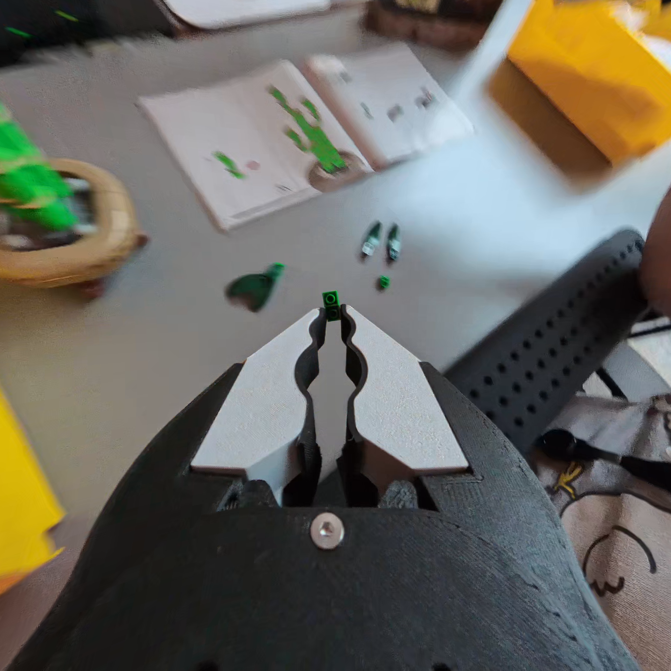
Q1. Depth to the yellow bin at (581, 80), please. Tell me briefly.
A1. Maybe 42.1 centimeters.

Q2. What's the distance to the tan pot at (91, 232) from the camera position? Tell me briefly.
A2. 20.0 centimeters.

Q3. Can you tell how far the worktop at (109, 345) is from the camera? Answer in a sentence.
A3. The depth is 22.9 centimeters.

